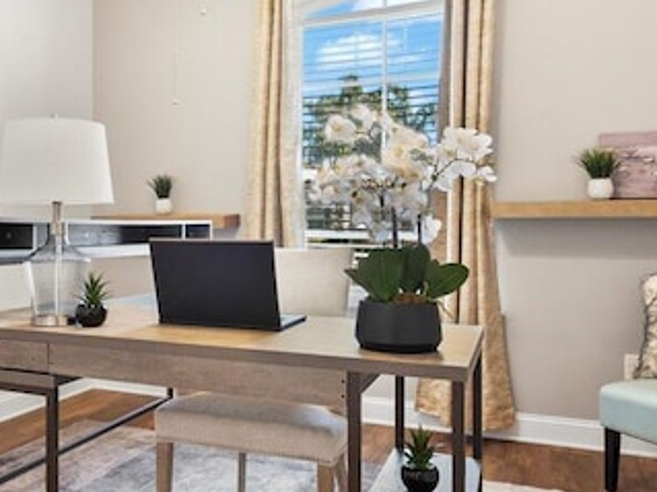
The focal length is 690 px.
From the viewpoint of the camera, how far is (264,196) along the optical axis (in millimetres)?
3876

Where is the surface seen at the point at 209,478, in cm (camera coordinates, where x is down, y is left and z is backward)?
(95, 50, -284)

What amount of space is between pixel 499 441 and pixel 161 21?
3.08 metres

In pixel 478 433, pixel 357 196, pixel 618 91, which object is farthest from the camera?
pixel 618 91

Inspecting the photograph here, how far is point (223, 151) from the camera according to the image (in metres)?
4.08

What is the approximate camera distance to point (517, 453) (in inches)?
135

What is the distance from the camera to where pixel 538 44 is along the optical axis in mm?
3511

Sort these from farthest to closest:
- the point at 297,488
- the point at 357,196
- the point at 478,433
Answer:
the point at 297,488
the point at 478,433
the point at 357,196

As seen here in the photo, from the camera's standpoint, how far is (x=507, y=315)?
361cm

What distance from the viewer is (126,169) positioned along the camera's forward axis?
4.29 metres

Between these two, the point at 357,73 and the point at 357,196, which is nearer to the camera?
the point at 357,196

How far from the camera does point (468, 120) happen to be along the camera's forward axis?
3.52 metres

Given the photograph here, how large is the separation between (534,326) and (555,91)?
115 centimetres

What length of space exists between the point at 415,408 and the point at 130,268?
1916 mm

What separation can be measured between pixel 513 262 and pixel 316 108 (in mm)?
1355

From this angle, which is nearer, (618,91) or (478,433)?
(478,433)

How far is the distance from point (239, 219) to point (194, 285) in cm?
222

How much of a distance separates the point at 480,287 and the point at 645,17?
145cm

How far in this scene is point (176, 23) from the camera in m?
4.15

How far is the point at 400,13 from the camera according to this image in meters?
3.77

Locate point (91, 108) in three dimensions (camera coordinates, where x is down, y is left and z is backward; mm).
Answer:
(-921, 1577, -4364)

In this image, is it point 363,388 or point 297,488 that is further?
point 297,488

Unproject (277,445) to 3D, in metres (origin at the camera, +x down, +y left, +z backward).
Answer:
(0.59, 0.16, -2.07)
